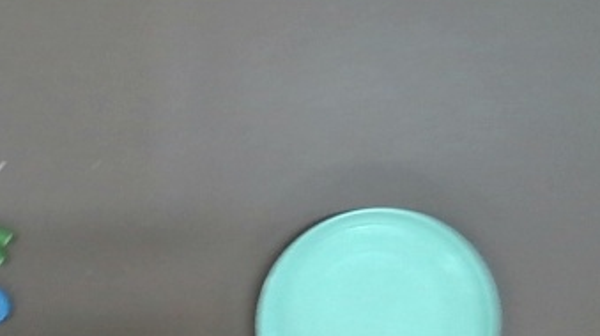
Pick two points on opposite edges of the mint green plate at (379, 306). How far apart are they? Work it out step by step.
Real span ≈ 20.0 cm
Opposite edges: (257, 324), (500, 324)
Span in the image = 500 - 257 = 243 px
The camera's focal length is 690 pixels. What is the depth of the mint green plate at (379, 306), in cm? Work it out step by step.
Distance from the camera = focal length * real span / span in the image = 690 * 20.0 / 243 = 56.8 cm
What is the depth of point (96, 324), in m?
0.594
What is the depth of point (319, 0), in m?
0.558
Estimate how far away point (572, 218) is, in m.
0.574
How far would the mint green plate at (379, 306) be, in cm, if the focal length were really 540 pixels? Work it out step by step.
Distance from the camera = focal length * real span / span in the image = 540 * 20.0 / 243 = 44.4 cm
